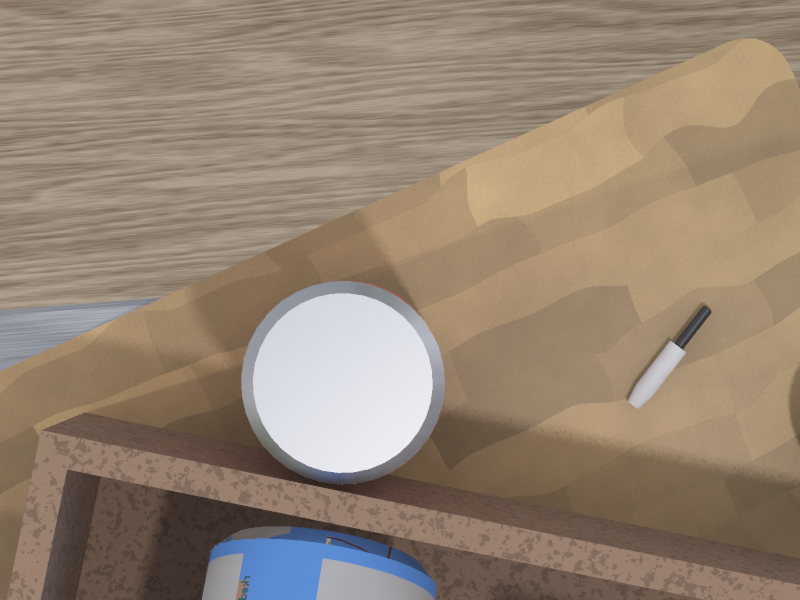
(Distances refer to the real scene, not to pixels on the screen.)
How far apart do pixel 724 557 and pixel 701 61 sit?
0.189 m

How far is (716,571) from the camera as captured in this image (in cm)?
86.7

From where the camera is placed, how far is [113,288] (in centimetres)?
166.1

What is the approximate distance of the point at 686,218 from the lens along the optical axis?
0.986 meters

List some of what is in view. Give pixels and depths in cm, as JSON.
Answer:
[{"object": "plug", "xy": [666, 362], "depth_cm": 97.9}]

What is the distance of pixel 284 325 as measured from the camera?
0.864 m

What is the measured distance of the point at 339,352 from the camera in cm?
86.4

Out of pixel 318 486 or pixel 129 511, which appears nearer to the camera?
pixel 318 486

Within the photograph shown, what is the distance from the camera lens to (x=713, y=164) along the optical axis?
986 mm

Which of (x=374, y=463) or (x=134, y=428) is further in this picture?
(x=134, y=428)

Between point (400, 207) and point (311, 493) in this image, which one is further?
point (400, 207)

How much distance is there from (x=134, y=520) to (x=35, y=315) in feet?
0.276

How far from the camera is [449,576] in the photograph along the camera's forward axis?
0.984 metres

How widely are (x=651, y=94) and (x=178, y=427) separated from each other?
0.213 m

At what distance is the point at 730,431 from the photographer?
986 mm

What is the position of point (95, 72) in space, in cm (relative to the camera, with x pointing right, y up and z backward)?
(-18.9, 14.1, -166.0)

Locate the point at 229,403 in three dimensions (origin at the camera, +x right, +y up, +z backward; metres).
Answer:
(-0.063, -0.038, -0.986)

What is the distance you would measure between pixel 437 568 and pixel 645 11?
29.29 inches
